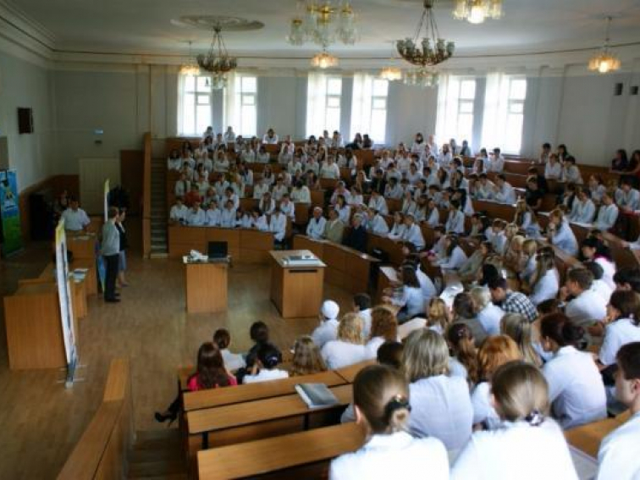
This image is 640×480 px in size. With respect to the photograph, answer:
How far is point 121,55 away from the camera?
17.3 m

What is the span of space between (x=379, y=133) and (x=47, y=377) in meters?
13.8

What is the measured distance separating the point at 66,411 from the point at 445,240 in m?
6.14

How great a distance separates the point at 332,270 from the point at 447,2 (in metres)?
5.12

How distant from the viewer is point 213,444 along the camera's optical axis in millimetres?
3341

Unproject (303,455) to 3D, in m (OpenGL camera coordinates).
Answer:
(-0.08, -1.10, -2.95)

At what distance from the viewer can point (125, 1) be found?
10136 mm

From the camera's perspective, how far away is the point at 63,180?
1721 cm

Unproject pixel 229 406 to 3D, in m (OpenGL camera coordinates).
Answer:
(-0.56, -1.03, -3.57)

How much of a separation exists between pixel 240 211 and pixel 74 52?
826 cm

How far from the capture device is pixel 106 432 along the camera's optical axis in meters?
3.77

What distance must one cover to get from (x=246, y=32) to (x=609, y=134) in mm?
8887

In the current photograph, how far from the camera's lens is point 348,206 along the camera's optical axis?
12.3 m

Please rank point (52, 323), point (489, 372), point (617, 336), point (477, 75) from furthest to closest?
point (477, 75) → point (52, 323) → point (617, 336) → point (489, 372)

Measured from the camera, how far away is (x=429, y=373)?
122 inches

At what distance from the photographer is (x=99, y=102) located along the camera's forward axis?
695 inches

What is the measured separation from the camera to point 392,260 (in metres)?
10.6

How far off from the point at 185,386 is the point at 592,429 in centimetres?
288

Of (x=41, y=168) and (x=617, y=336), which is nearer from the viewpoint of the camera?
(x=617, y=336)

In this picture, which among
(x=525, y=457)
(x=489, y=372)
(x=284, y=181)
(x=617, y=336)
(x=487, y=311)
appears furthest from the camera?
(x=284, y=181)

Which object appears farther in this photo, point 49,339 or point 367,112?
point 367,112

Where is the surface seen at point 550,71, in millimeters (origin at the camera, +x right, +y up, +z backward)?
(5900, 4310, -14911)
